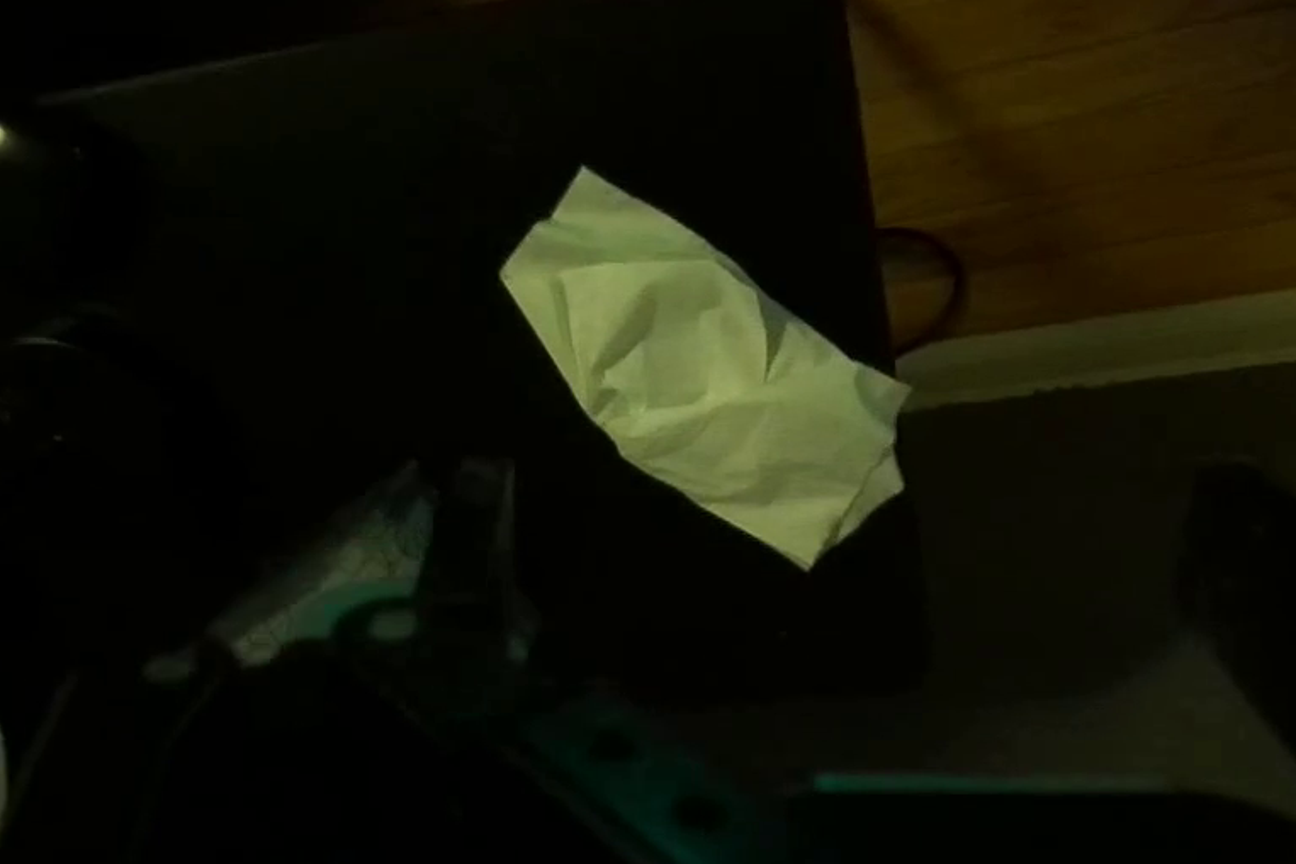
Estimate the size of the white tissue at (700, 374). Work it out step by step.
Real span ≈ 21.9 cm
Opposite edges: (521, 244), (877, 504)
Span in the image = sqrt((877 - 521)^2 + (504 - 244)^2) = 441 px
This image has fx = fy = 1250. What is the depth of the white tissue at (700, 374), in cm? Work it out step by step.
Distance = focal length * real span / span in the image = 1250 * 21.9 / 441 = 62.1 cm
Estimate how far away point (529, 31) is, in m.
0.584
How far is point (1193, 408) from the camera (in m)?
1.140
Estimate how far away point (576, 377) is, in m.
0.634
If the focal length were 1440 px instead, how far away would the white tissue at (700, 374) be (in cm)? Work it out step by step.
Distance = focal length * real span / span in the image = 1440 * 21.9 / 441 = 71.5 cm
